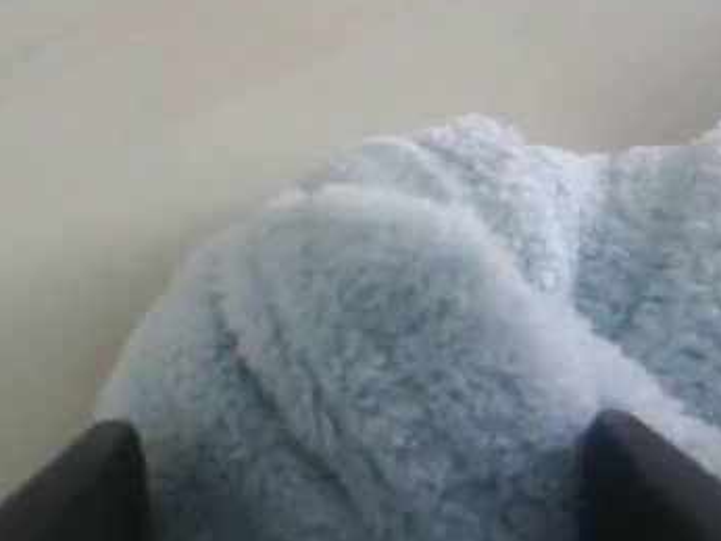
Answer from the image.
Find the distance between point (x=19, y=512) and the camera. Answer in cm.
9.0 cm
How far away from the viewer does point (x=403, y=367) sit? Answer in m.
0.108 m
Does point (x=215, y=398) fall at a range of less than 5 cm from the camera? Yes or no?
No
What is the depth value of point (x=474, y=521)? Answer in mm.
110 mm
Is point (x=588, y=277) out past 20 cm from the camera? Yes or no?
No
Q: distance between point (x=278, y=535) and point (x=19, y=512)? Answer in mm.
33 mm
